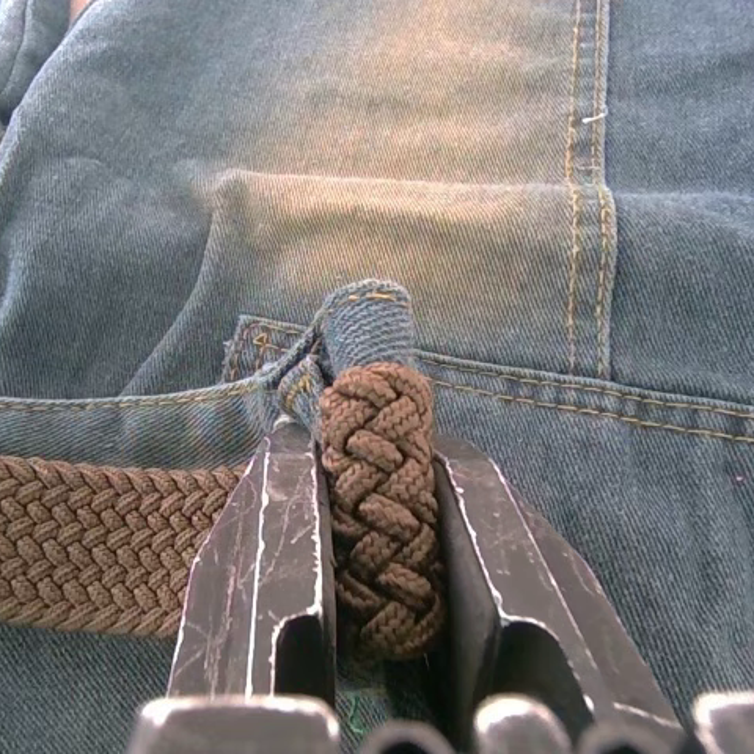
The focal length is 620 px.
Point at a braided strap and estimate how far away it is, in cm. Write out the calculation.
Position in the image: (376, 409)
Endpoints: (373, 365), (391, 657)
Span in pixels = sqrt((391 - 373)**2 + (657 - 365)**2) = 293 px
True span ~ 3.5 cm
Depth = focal length * true span / span in pixels = 620 * 3.5 / 293 = 7.4 cm
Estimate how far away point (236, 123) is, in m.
0.204
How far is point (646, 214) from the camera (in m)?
0.153
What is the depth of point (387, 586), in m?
0.068
